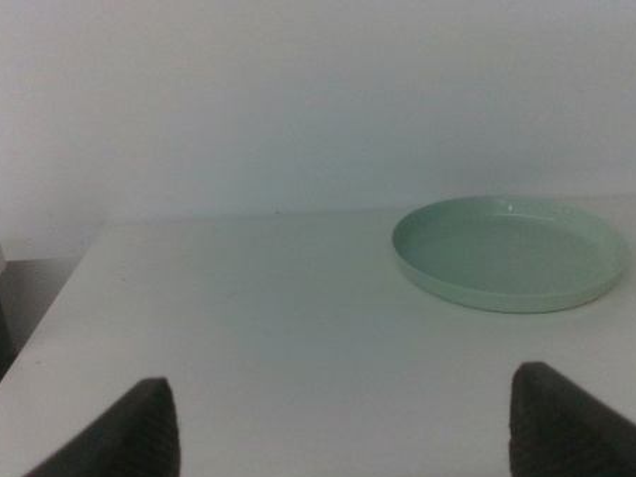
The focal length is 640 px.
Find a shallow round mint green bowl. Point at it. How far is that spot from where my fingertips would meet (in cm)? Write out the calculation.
Where the fingertips would meet: at (348, 420), depth ≈ 11.9 cm
Shallow round mint green bowl: at (507, 253), depth ≈ 54.8 cm
Forward = object depth - fingertip depth = 54.8 - 11.9 = 42.9 cm
Right of the fingertips ≈ 15.1 cm
Down from the fingertips ≈ -3.1 cm
Straight-line distance = √(forward² + right² + down²) = √(42.9² + 15.1² + (-3.1)²) = 45.6 cm
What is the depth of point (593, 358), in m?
0.418
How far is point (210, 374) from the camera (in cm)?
42.1
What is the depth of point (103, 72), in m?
0.590
